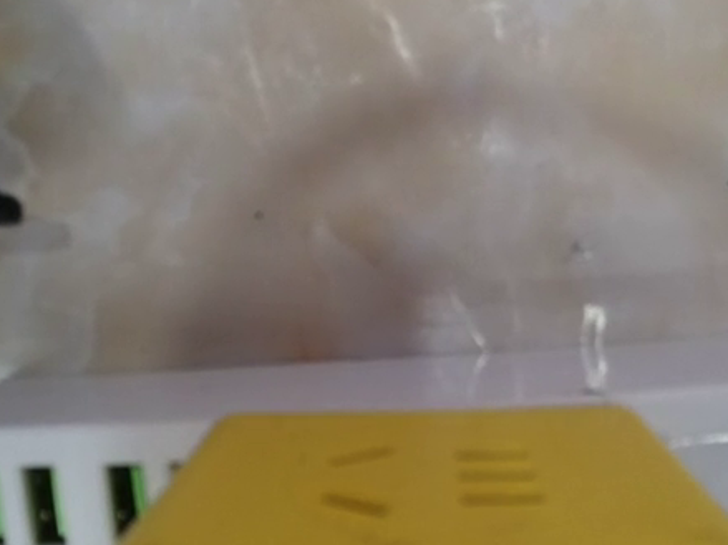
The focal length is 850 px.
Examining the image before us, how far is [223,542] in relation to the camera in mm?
70

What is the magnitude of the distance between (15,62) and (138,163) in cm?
2.8

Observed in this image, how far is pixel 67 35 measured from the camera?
13.6 cm

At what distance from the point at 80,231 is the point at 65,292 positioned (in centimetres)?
1.1

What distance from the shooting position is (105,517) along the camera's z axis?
114 mm

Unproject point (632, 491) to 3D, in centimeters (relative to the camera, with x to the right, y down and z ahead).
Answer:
(2.6, 2.1, 7.8)

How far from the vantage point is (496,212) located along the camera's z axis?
0.457 feet

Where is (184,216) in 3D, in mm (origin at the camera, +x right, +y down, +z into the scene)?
(-30, -9, 139)

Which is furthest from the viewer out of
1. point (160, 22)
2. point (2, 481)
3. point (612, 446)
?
point (160, 22)

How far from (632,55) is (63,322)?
10.7 cm

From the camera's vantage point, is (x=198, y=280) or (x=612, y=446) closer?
(x=612, y=446)

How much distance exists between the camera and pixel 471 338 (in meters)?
0.142

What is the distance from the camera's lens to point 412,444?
94mm

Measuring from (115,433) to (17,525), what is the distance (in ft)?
0.069

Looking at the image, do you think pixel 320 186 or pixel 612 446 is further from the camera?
pixel 320 186

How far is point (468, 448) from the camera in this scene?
9.2 cm

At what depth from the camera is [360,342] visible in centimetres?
14.2

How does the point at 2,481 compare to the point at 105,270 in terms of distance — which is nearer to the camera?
the point at 2,481

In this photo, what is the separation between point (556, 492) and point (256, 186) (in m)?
0.078

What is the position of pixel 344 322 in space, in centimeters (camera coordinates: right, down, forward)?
(-0.3, 0.8, 14.1)

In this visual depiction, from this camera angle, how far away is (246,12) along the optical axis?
0.136 m

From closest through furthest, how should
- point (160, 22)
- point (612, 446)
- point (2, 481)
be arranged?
point (612, 446), point (2, 481), point (160, 22)

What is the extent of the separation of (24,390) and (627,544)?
0.103m
